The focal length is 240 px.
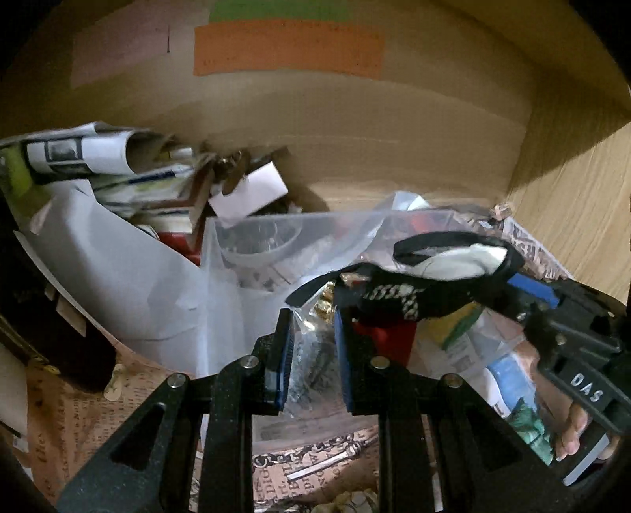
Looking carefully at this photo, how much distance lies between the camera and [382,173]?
12.07 inches

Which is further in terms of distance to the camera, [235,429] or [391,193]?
[391,193]

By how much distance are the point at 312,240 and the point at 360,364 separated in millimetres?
176

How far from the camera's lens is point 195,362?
0.530ft

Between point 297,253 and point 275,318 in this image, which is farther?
point 297,253

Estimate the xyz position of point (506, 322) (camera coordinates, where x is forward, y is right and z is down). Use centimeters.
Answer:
(21.5, 22.6, 8.0)

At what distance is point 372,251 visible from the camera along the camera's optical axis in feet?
0.92

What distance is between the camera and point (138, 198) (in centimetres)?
13.9

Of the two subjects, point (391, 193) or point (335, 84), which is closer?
point (335, 84)

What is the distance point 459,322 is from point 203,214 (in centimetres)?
25.0

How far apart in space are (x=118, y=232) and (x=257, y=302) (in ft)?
0.45

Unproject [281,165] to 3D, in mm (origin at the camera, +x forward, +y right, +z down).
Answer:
(274, -41, -108)

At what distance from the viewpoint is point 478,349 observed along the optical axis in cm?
19.0

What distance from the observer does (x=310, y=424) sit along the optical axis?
0.459 ft

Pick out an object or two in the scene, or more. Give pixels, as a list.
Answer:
- clear plastic bin [252, 237]

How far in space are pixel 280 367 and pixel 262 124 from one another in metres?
0.25

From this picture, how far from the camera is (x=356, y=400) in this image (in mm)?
65

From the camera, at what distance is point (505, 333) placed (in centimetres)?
20.3
